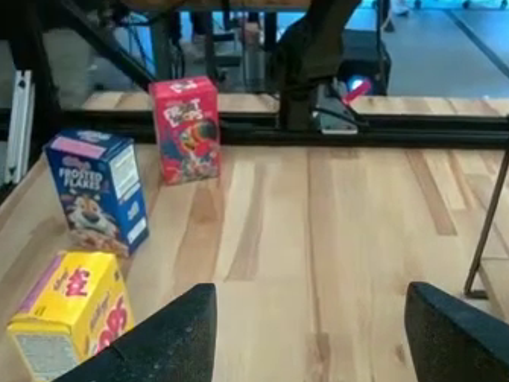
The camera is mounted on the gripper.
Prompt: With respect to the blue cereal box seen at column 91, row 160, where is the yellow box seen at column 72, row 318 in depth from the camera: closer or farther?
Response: closer

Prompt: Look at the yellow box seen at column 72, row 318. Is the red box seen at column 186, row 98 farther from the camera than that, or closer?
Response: farther

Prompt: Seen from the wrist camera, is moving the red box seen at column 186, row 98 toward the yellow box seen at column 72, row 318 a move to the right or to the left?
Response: left

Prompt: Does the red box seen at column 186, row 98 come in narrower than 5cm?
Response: no

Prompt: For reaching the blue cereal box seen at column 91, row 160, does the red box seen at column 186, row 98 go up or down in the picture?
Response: down

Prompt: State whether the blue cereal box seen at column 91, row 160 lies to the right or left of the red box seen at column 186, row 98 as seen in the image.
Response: left

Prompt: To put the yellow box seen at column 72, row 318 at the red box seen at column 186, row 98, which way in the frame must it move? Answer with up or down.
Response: up

